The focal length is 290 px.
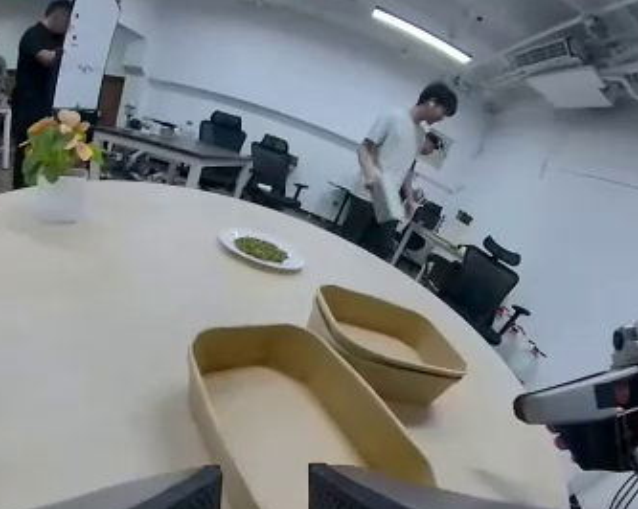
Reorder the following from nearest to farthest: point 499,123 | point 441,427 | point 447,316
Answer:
point 441,427 < point 447,316 < point 499,123

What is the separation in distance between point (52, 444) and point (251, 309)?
24.2 centimetres

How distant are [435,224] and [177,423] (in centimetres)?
403.7

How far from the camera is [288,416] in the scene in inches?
7.59

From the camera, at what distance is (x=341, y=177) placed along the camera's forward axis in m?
5.064

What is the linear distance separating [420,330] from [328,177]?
16.147 ft

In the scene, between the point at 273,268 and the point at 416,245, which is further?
the point at 416,245

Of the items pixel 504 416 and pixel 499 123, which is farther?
pixel 499 123

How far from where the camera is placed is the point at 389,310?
0.369 m

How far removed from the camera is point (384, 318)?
0.370 metres

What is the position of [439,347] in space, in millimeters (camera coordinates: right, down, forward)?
(149, 106, 332)

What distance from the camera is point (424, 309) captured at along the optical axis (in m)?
0.614

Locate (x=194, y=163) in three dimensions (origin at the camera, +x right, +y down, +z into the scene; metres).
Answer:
(-0.702, -0.560, 1.604)

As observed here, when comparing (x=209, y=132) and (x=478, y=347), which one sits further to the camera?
(x=209, y=132)

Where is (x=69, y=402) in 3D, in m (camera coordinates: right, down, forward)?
(-0.154, 0.087, 0.121)

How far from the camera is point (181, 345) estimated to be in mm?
217

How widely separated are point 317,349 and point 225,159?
6.704 ft

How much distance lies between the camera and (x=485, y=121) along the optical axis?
477.9 cm

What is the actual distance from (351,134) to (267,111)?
4.683 feet

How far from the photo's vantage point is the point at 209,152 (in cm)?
189.1

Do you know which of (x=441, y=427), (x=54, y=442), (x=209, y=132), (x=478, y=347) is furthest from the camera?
(x=209, y=132)

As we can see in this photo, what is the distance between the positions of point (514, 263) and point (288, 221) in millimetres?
2370

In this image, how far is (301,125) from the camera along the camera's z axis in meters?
4.830
